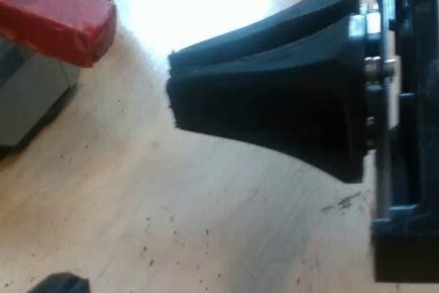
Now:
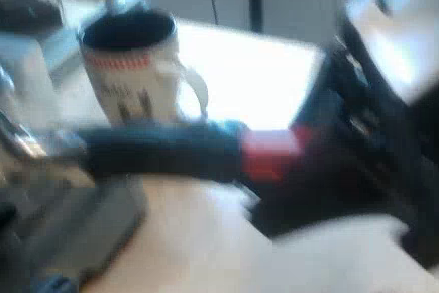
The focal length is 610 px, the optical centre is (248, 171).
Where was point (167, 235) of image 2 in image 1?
[101, 115]
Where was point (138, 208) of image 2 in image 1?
[68, 79]
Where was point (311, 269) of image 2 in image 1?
[269, 166]
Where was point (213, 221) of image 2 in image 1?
[157, 104]
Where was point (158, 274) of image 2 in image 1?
[90, 159]
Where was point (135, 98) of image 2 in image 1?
out of view
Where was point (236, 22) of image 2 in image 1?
out of view
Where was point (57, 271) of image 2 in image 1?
out of view
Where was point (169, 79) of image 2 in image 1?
out of view
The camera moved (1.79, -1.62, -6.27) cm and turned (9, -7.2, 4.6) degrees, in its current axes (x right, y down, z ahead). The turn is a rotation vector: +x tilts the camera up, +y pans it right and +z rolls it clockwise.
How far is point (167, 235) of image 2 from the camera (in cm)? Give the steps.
Match in image 1: (101, 115)
Lens distortion: small
Without the rotation = (101, 115) rotated by (-9, 7.2, -4.6) degrees = (180, 220)
Shift in y = 220 - 235 = -15 px
Pixels from centre = 220 - 171 = 49 px
Depth = (focal length * move down - pixels from centre * move ahead) / shift = (610 * (-1.62) - 49 * (-6.27)) / (-15) = (-988.2 - (-307.23)) / (-15) = -680.97 / (-15) = 45.4 cm
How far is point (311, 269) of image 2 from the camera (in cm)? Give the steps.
Match in image 1: (269, 166)
Lens distortion: small
Without the rotation = (269, 166) rotated by (-9, 7.2, -4.6) degrees = (351, 258)
Shift in x = 351 - 311 = 40 px
Pixels from centre = 351 - 248 = 103 px
Depth = (focal length * move right - pixels from centre * move ahead) / shift = (610 * 1.79 - 103 * (-6.27)) / 40 = (1091.9 - (-645.81)) / 40 = 1737.71 / 40 = 43.4 cm
